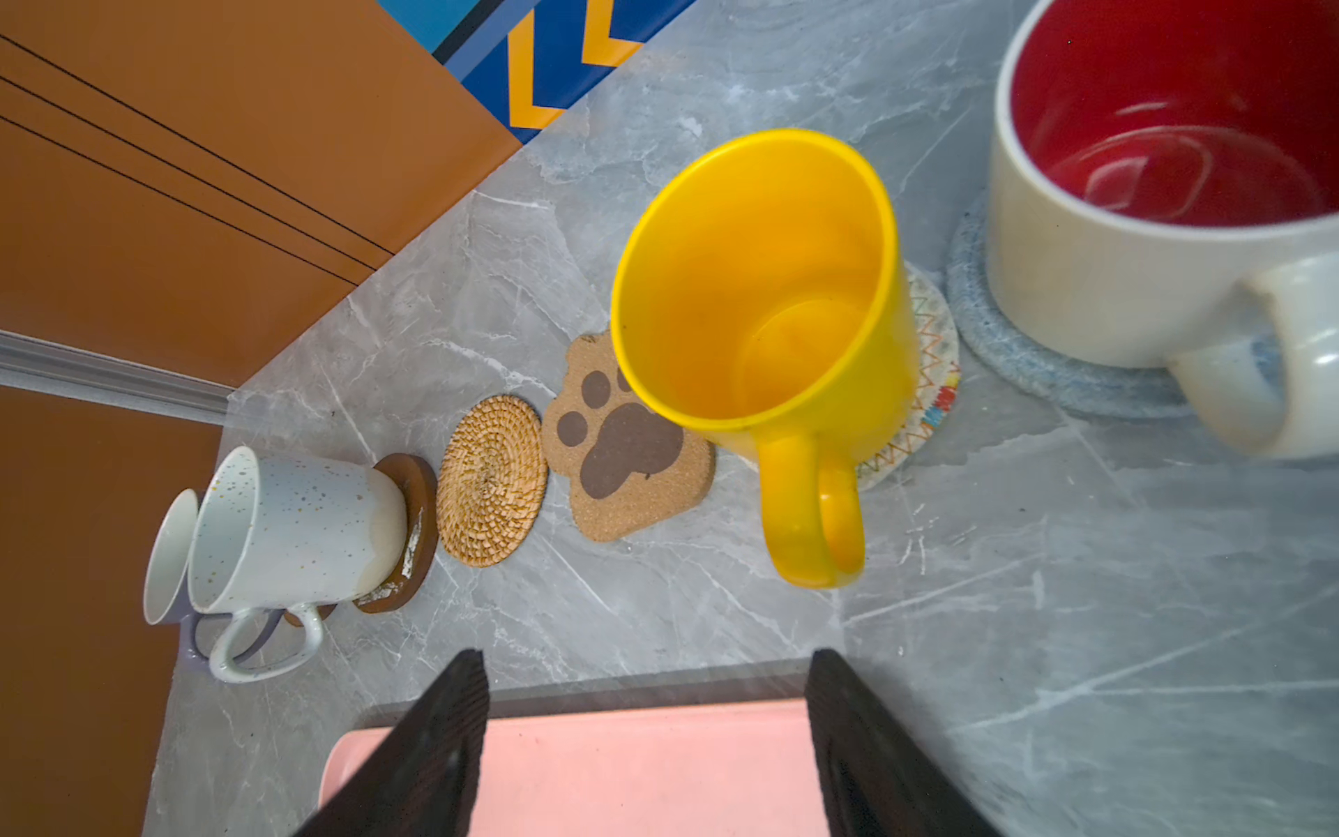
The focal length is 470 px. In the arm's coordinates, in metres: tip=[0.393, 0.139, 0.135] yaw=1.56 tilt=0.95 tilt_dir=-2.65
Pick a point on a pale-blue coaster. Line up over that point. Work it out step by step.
Pale-blue coaster: at (1014, 354)
Going straight down, the gripper lands at: (814, 623)
Gap right in the image ≈ 0.083 m
Gap up in the image ≈ 0.088 m
Image right, in the arm's axes = (cos(yaw), sin(yaw)) = (cos(1.56), sin(1.56)) = (0.011, 1.000)
Image up, in the arm's axes = (-sin(yaw), cos(yaw)) = (-1.000, 0.011)
Move = gap right × image right + gap up × image up = 0.083 × (0.011, 1.000) + 0.088 × (-1.000, 0.011) = (-0.087, 0.084) m
Target = tip + move = (0.393, 0.139) + (-0.087, 0.084) = (0.306, 0.223) m
Distance to move = √((-0.087)² + 0.084²) = 0.121 m
Lined up already (within 0.02 m)? 0.121 ≥ 0.02, so no
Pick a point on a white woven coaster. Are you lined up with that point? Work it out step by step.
White woven coaster: at (936, 361)
Going straight down, the gripper lands at: (814, 623)
Gap right in the image ≈ 0.059 m
Gap up in the image ≈ 0.092 m
Image right, in the arm's axes = (cos(yaw), sin(yaw)) = (cos(1.56), sin(1.56)) = (0.011, 1.000)
Image up, in the arm's axes = (-sin(yaw), cos(yaw)) = (-1.000, 0.011)
Move = gap right × image right + gap up × image up = 0.059 × (0.011, 1.000) + 0.092 × (-1.000, 0.011) = (-0.091, 0.060) m
Target = tip + move = (0.393, 0.139) + (-0.091, 0.060) = (0.302, 0.199) m
Distance to move = √((-0.091)² + 0.060²) = 0.109 m
Lined up (within 0.02 m)? 0.109 ≥ 0.02, so no
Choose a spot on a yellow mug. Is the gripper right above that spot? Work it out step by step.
Yellow mug: at (760, 290)
Going straight down, the gripper lands at: (814, 623)
Gap right in the image ≈ 0.005 m (measured in the arm's xy plane; from this camera angle, the point appears left of the landing spot)
Gap up in the image ≈ 0.119 m
Image right, in the arm's axes = (cos(yaw), sin(yaw)) = (cos(1.56), sin(1.56)) = (0.011, 1.000)
Image up, in the arm's axes = (-sin(yaw), cos(yaw)) = (-1.000, 0.011)
Move = gap right × image right + gap up × image up = 0.005 × (0.011, 1.000) + 0.119 × (-1.000, 0.011) = (-0.119, 0.006) m
Target = tip + move = (0.393, 0.139) + (-0.119, 0.006) = (0.274, 0.145) m
Distance to move = √((-0.119)² + 0.006²) = 0.119 m
Lined up (within 0.02 m)? 0.119 ≥ 0.02, so no
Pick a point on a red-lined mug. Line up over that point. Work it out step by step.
Red-lined mug: at (1158, 181)
Going straight down, the gripper lands at: (814, 623)
Gap right in the image ≈ 0.128 m
Gap up in the image ≈ 0.127 m
Image right, in the arm's axes = (cos(yaw), sin(yaw)) = (cos(1.56), sin(1.56)) = (0.011, 1.000)
Image up, in the arm's axes = (-sin(yaw), cos(yaw)) = (-1.000, 0.011)
Move = gap right × image right + gap up × image up = 0.128 × (0.011, 1.000) + 0.127 × (-1.000, 0.011) = (-0.126, 0.129) m
Target = tip + move = (0.393, 0.139) + (-0.126, 0.129) = (0.267, 0.268) m
Distance to move = √((-0.126)² + 0.129²) = 0.180 m
Lined up already (within 0.02 m)? 0.180 ≥ 0.02, so no
